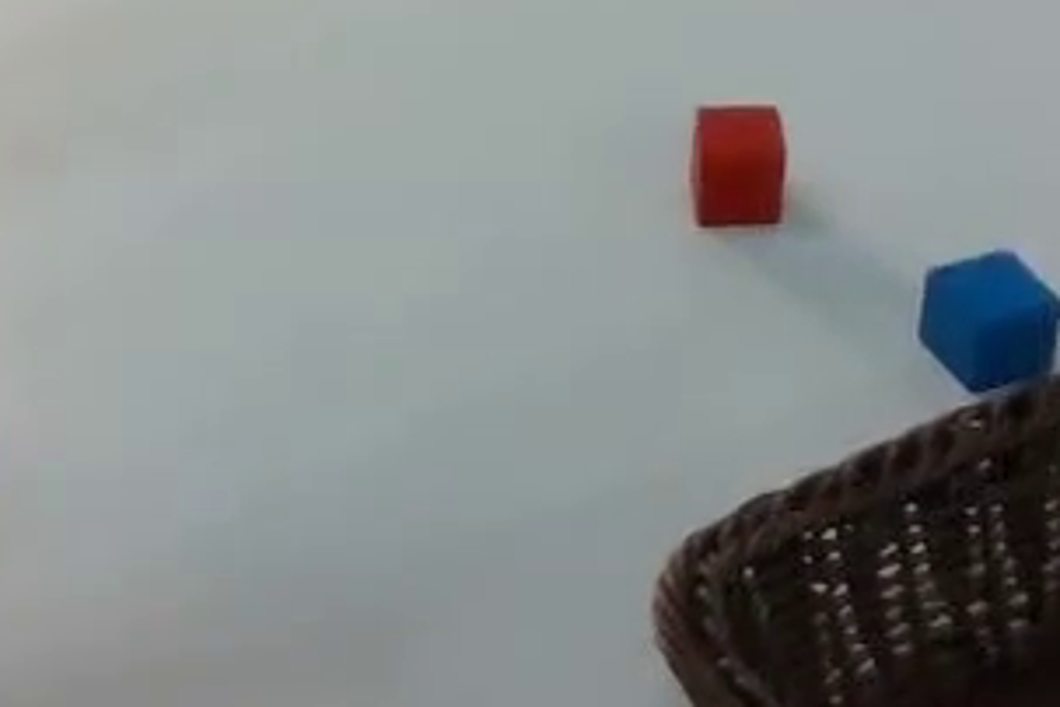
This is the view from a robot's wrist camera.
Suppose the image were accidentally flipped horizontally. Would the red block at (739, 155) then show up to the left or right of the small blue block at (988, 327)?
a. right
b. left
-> a. right
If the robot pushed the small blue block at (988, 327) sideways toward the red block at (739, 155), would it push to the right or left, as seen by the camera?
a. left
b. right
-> a. left
